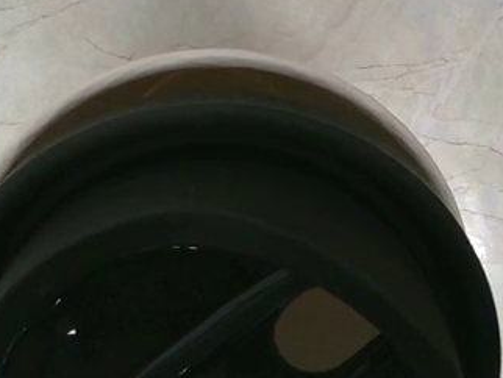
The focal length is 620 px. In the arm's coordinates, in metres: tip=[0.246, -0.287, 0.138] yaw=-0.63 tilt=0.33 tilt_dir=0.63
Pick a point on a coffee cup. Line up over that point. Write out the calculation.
Coffee cup: pixel (224, 327)
Spot straight below the gripper: (250, 341)
Gap right in the image ~ -0.005 m
Gap up in the image ~ 0.009 m
Image right, in the arm's axes = (cos(yaw), sin(yaw)) = (cos(-0.63), sin(-0.63)) = (0.808, -0.589)
Image up, in the arm's axes = (-sin(yaw), cos(yaw)) = (0.589, 0.808)
Move = gap right * image right + gap up * image up = -0.005 * (0.808, -0.589) + 0.009 * (0.589, 0.808) = (0.001, 0.010) m
Target = tip + move = (0.246, -0.287) + (0.001, 0.010) = (0.247, -0.277) m
Distance to move = sqrt(0.001**2 + 0.010**2) = 0.010 m
Lined up already (within 0.02 m)? 0.010 < 0.02, so yes
